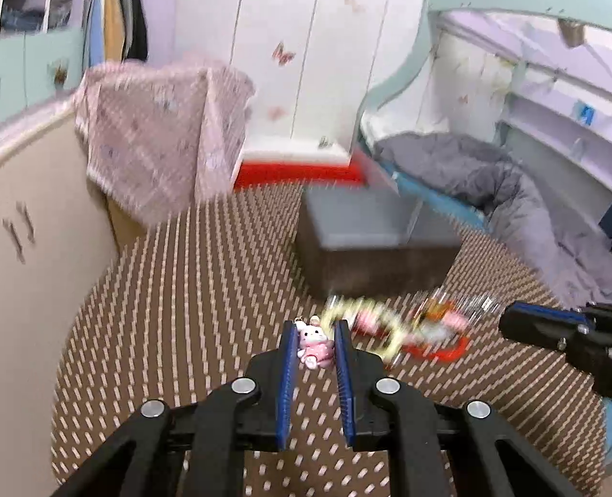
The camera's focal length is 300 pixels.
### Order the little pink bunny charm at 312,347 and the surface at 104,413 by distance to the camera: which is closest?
The little pink bunny charm at 312,347.

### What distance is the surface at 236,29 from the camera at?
121.2 cm.

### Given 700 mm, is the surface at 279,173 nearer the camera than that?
No.

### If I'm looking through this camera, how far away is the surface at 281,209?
38.0 cm.

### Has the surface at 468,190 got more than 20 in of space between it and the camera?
Yes.

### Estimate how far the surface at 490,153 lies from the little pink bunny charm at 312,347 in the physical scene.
172.2 cm.

